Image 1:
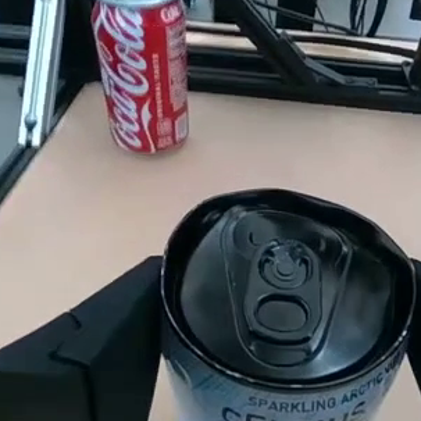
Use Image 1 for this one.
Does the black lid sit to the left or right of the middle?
Right.

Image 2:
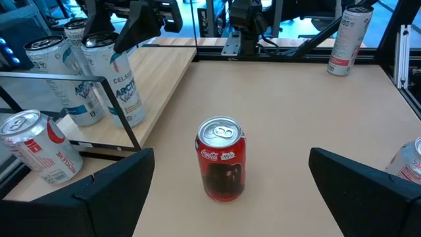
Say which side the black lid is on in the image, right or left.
Left.

